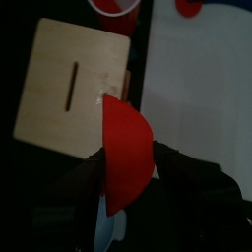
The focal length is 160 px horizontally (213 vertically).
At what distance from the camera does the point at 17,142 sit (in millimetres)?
340
